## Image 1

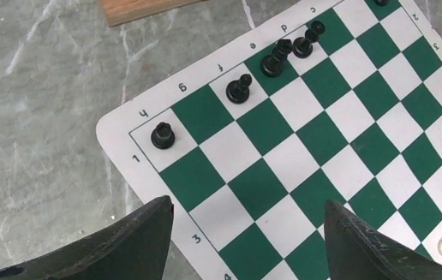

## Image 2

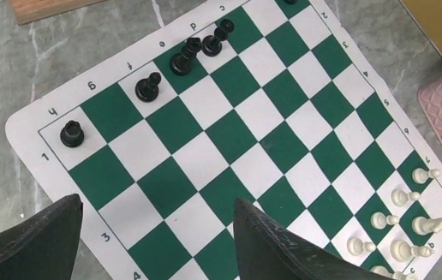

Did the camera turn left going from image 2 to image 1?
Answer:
yes
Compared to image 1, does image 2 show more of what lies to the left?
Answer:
no
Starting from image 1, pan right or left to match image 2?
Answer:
right
